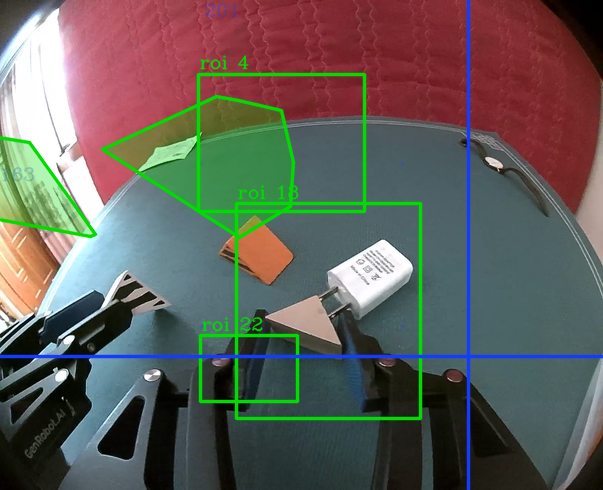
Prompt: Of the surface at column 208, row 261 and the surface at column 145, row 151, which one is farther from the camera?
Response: the surface at column 145, row 151

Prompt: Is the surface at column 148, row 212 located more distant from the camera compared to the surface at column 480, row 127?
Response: no

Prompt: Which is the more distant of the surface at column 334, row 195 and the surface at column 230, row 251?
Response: the surface at column 334, row 195

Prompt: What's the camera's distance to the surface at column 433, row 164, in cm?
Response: 23.5 cm

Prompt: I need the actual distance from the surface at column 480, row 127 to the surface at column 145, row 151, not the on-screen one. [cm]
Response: 80.2 cm

